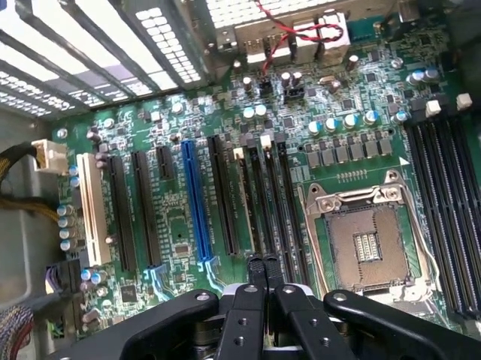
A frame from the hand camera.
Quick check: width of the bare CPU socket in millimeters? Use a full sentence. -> The real width of the bare CPU socket is roughly 49 mm.
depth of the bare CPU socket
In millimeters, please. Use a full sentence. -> Along the camera's viewing axis, the bare CPU socket is 210 mm out.
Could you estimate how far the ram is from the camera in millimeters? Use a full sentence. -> In camera coordinates, the ram has a depth of 220 mm.
